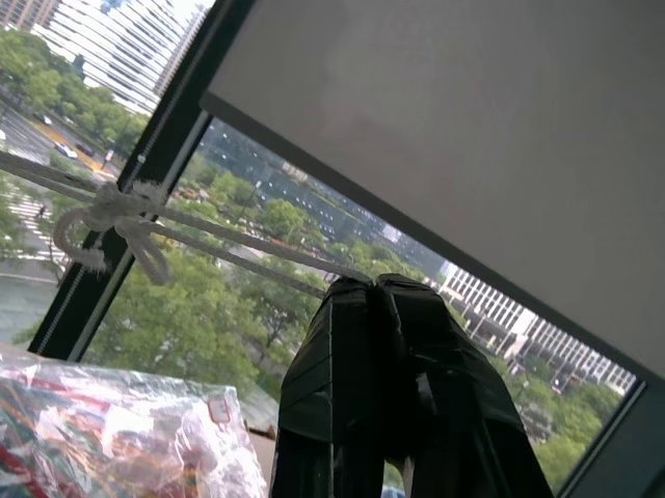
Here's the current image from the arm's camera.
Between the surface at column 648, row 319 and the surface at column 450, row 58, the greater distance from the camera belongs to the surface at column 648, row 319.
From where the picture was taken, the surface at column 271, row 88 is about 55.7 centimeters away.
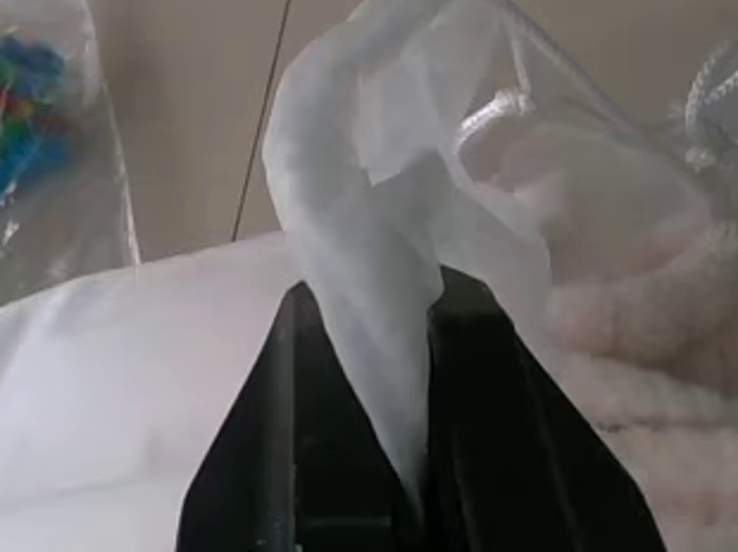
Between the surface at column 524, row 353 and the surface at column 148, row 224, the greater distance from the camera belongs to the surface at column 148, row 224.
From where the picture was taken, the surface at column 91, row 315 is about 24.0 centimeters away.
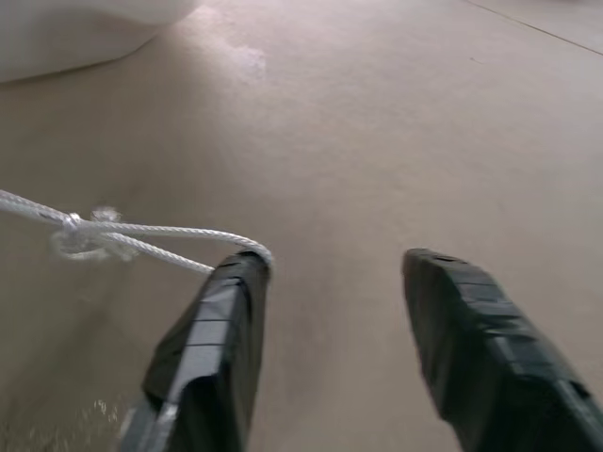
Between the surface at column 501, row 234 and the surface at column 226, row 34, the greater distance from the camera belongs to the surface at column 226, row 34.
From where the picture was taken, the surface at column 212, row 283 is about 7.7 centimeters away.
